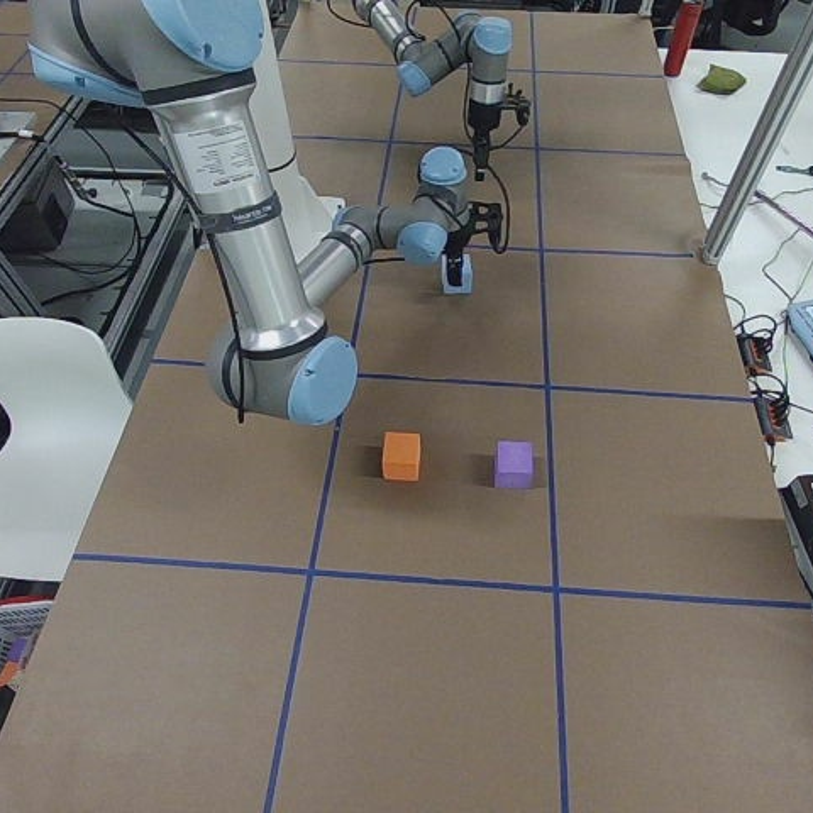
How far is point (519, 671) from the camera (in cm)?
93.3
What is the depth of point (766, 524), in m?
1.062
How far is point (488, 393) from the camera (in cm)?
122.2
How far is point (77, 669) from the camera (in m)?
0.933
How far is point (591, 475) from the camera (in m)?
1.121
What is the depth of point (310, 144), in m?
1.694
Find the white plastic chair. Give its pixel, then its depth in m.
(61, 387), 1.535 m
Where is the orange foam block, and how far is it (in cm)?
(402, 453), 107.1 cm
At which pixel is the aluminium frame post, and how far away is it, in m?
(812, 48), 1.037 m
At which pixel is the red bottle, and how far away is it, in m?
(686, 24), 1.970 m
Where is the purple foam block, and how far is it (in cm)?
(515, 458), 107.1 cm
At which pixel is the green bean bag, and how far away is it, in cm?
(718, 80), 203.7 cm
